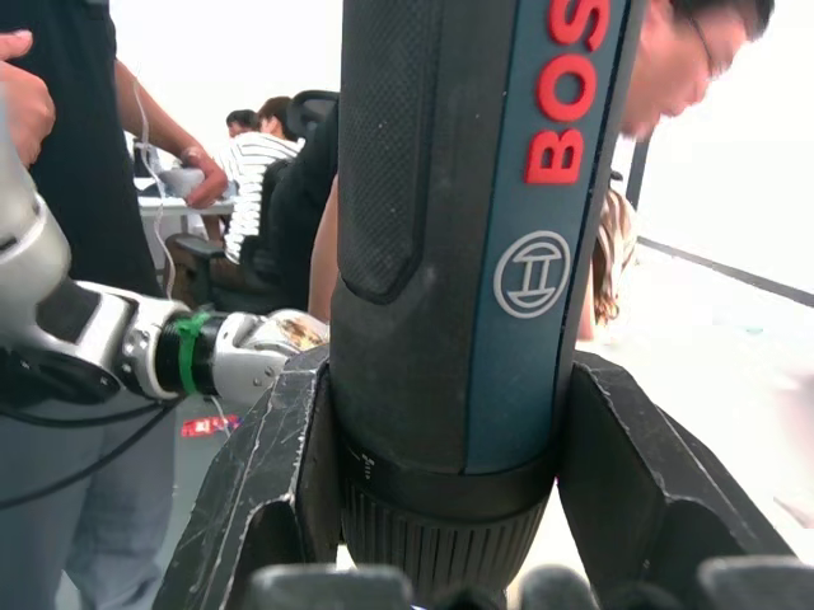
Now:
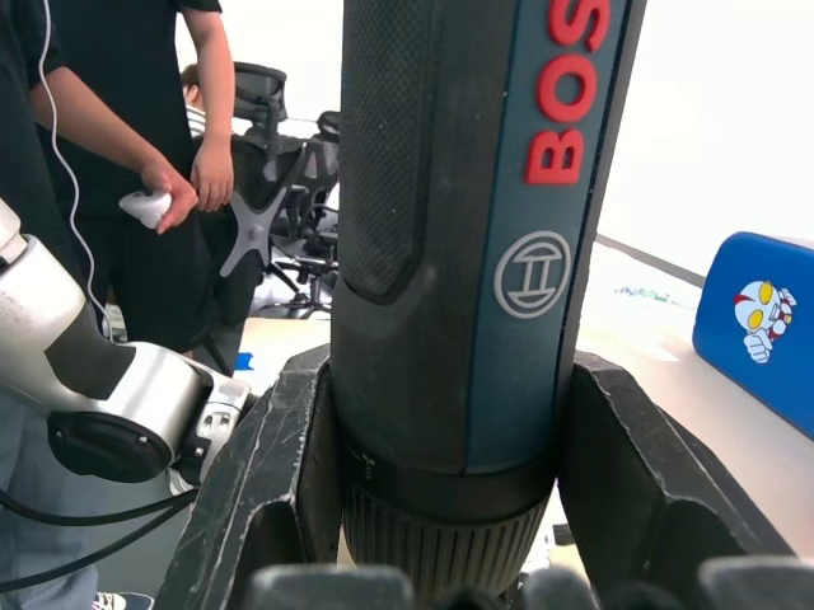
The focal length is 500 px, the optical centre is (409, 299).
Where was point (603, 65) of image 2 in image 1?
on the gripper
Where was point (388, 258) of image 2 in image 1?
on the gripper
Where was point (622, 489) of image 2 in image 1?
on the gripper
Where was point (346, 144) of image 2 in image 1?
on the gripper
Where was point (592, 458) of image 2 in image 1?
on the gripper
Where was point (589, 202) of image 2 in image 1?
on the gripper
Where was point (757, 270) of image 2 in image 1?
out of view
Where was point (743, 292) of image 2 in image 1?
out of view
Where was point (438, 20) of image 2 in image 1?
on the gripper
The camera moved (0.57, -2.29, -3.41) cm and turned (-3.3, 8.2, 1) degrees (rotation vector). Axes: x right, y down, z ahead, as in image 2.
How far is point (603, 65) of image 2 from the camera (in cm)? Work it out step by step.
Same point in image 1: it moves with the camera, so can't triangulate
Estimated depth ≈ 5.7 cm
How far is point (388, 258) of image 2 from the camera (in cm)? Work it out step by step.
Same point in image 1: it moves with the camera, so can't triangulate
Estimated depth ≈ 6.0 cm
